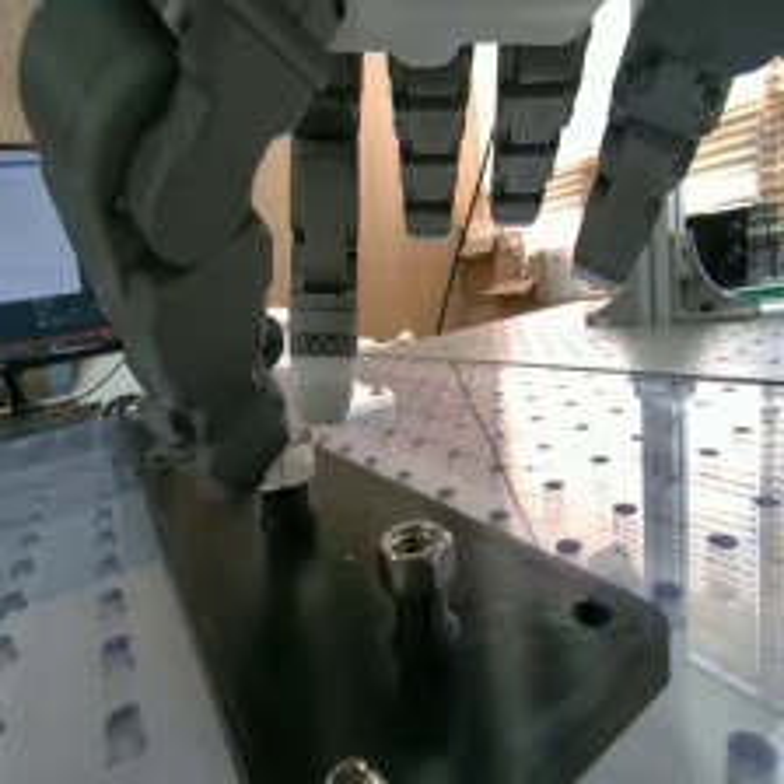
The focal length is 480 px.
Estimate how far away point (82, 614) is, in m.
0.127
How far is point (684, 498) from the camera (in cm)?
13.5
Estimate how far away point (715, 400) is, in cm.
20.9
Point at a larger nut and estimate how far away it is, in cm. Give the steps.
Pixel: (418, 558)
Edges: (379, 561), (453, 561)
Size in the image = 453 − 379 = 74 px
Real size ≈ 1.3 cm
Depth = focal length × real size ÷ size in the image = 480 × 1.3 ÷ 74 = 8.4 cm
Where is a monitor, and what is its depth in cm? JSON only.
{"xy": [50, 313], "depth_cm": 90.2}
